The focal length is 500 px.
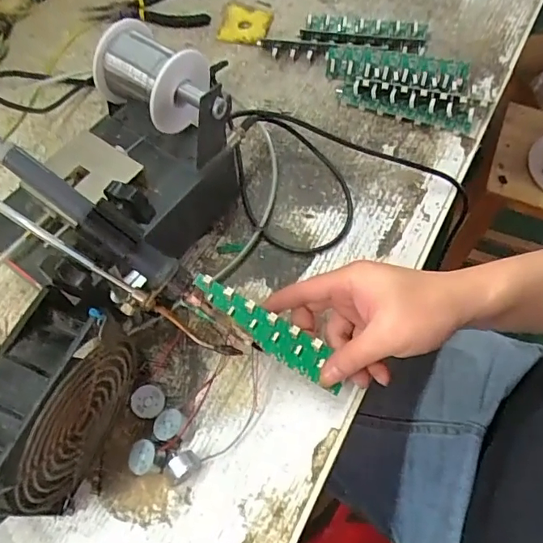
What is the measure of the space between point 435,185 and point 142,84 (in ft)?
0.90

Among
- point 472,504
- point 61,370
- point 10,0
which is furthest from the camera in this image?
point 10,0

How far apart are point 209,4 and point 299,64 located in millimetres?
150

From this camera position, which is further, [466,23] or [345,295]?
[466,23]

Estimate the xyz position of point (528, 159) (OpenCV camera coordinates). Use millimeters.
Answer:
(445, -195, 857)

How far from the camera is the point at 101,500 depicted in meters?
0.35

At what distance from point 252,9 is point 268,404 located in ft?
1.47

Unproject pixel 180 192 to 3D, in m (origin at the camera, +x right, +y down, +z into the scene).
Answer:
(-0.072, -0.062, 0.392)

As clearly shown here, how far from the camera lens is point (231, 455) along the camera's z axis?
36.4 centimetres

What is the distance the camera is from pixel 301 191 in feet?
1.54

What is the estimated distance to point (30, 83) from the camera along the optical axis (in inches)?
20.89

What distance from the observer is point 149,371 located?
0.39 m

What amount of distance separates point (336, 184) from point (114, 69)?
214 mm

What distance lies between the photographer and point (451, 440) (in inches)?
19.04

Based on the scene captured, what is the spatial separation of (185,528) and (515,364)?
344 mm

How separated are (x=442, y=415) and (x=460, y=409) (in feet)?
0.06

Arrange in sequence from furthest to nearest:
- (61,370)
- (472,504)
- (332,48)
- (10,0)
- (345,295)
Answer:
(10,0)
(332,48)
(472,504)
(345,295)
(61,370)

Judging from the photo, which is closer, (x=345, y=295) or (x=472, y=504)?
(x=345, y=295)

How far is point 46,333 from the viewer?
0.980 ft

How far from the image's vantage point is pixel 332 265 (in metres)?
0.44

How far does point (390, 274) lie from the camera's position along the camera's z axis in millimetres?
347

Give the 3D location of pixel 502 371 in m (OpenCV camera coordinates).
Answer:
(0.229, 0.099, 0.489)

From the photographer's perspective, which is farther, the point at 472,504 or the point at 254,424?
the point at 472,504
